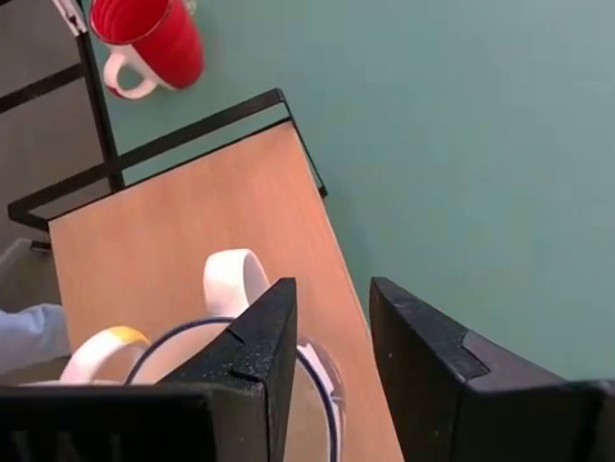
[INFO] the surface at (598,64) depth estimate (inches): 16
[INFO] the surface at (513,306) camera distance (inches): 15
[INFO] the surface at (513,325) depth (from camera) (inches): 15
